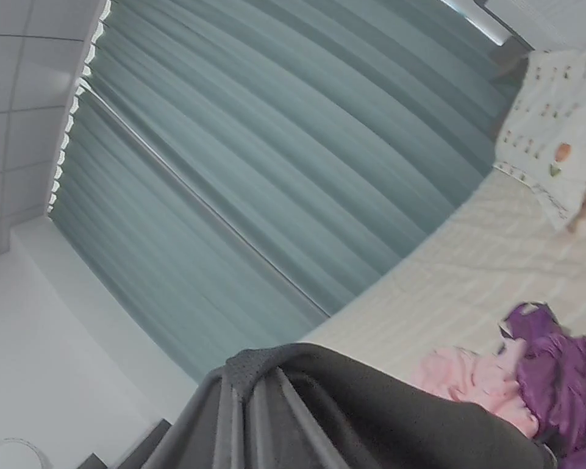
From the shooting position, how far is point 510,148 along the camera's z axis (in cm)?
90.1

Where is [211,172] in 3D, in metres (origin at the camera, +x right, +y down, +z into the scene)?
(-0.510, -0.393, 1.932)

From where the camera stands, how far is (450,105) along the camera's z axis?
1.40m

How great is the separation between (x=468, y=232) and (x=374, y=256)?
0.82 metres

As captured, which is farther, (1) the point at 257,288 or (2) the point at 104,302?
(2) the point at 104,302

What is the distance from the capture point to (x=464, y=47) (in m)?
1.28

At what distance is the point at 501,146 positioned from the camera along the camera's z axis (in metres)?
0.98

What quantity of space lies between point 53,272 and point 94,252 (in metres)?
0.48

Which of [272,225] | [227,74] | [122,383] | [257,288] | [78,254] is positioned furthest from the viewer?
[78,254]

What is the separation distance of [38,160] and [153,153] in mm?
1326

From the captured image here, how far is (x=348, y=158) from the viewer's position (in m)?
1.65

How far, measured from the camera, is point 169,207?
7.071ft

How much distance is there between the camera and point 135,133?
2000 millimetres

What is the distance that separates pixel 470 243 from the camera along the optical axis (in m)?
0.94

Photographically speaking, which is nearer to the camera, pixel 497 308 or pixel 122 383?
pixel 497 308

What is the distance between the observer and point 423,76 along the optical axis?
1385 mm

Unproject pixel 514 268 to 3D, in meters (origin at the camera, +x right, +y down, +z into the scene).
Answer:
(0.502, 0.082, 0.659)

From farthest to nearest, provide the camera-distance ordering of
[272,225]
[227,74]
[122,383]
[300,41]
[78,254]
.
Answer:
[78,254] > [122,383] > [272,225] > [227,74] > [300,41]

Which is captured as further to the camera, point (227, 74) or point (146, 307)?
point (146, 307)

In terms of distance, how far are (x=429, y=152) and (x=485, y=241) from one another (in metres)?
0.79

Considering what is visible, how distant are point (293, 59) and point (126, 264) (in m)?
2.19

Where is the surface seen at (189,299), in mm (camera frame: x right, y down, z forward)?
(-813, 531, 2435)

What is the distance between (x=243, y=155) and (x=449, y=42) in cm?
125.3
